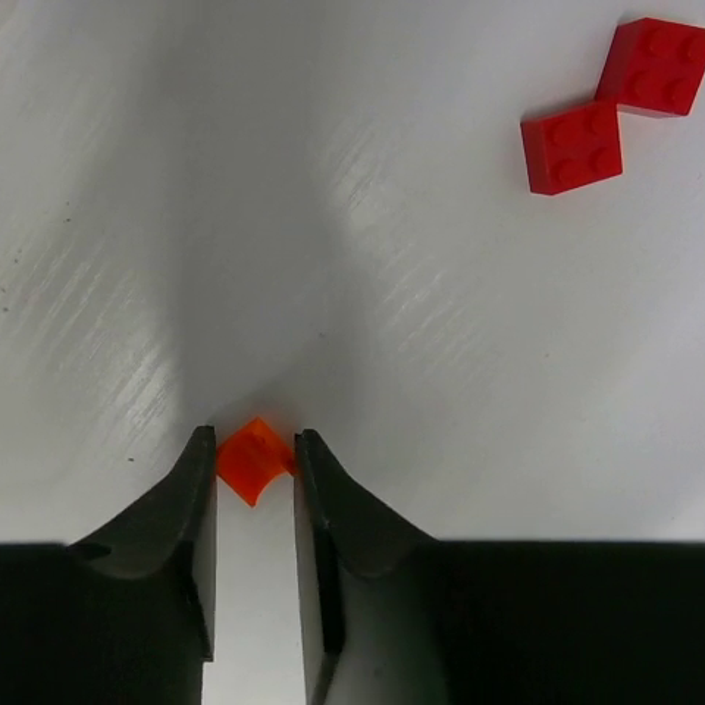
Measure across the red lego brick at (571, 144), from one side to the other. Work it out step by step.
Actual size ≈ 1.6 cm
Edges: (562, 112), (583, 185)
Apparent size = sqrt((583 - 562)^2 + (185 - 112)^2) = 76 px
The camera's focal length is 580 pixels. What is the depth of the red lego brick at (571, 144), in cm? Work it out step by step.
Distance = focal length * actual size / apparent size = 580 * 1.6 / 76 = 12.2 cm
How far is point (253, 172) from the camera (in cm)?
12.8
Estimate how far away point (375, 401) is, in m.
0.148
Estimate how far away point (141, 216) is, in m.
0.131
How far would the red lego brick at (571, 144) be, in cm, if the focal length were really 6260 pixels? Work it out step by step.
Distance = focal length * actual size / apparent size = 6260 * 1.6 / 76 = 131.8 cm
